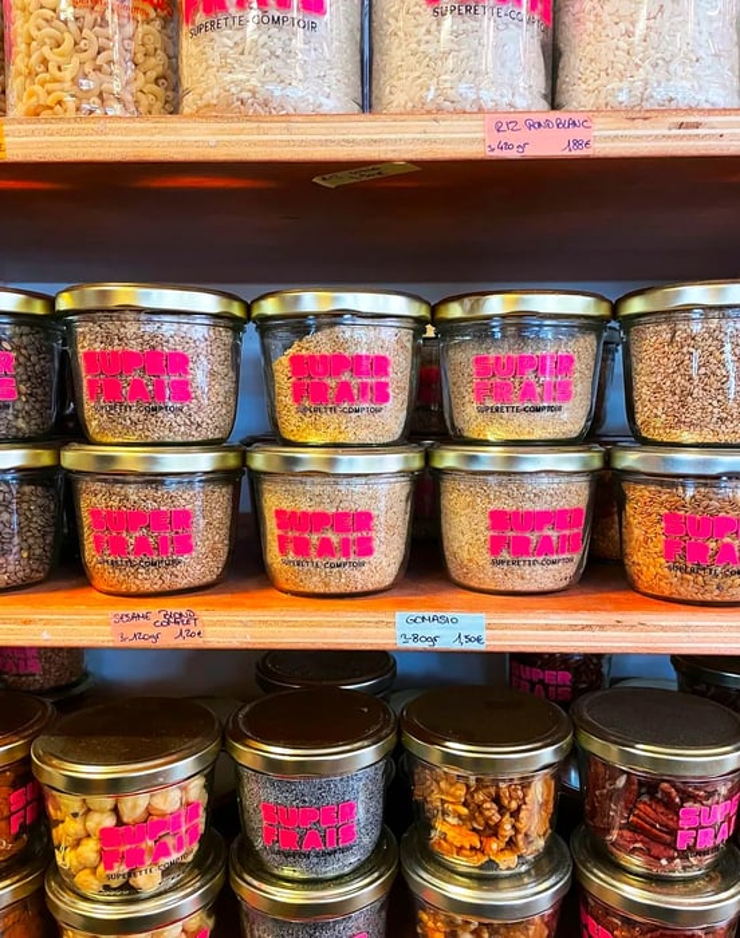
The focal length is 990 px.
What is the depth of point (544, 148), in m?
0.513
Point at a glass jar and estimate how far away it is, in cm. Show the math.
Position in the image: (128, 793)
Opposite edges: (98, 898), (157, 697)
Size in pixels = sqrt((157 - 98)^2 + (898 - 697)^2) = 209 px
True size: about 12.0 cm
Depth = focal length * true size / size in pixels = 990 * 12.0 / 209 = 56.8 cm
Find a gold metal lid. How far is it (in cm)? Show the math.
Position in the image: (149, 299)
Opposite edges: (56, 295), (245, 303)
Size in pixels = sqrt((245 - 56)^2 + (303 - 295)^2) = 189 px
True size: about 10.4 cm
Depth = focal length * true size / size in pixels = 990 * 10.4 / 189 = 54.5 cm
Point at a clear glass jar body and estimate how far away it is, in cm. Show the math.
Position in the image: (154, 375)
Opposite edges: (71, 363), (237, 386)
Size in pixels = sqrt((237 - 71)^2 + (386 - 363)^2) = 168 px
True size: about 9.4 cm
Depth = focal length * true size / size in pixels = 990 * 9.4 / 168 = 55.4 cm
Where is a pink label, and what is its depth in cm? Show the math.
Position in the image: (137, 377)
Opposite edges: (82, 373), (189, 379)
Size in pixels = sqrt((189 - 82)^2 + (379 - 373)^2) = 107 px
True size: about 6.0 cm
Depth = focal length * true size / size in pixels = 990 * 6.0 / 107 = 55.5 cm
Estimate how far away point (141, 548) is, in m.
0.556
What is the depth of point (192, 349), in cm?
55.7
